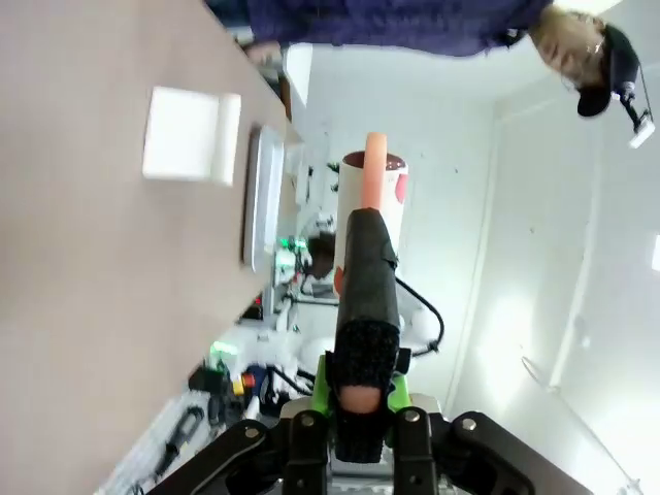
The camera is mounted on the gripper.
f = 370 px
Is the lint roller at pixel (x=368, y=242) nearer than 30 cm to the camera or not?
Yes
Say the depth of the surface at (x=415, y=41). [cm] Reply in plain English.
From the viewpoint of this photo, the surface at (x=415, y=41) is 68.5 cm away.
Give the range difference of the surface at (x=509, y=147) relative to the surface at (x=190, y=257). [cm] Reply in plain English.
Depth-wise, the surface at (x=509, y=147) exceeds the surface at (x=190, y=257) by 267.6 cm.
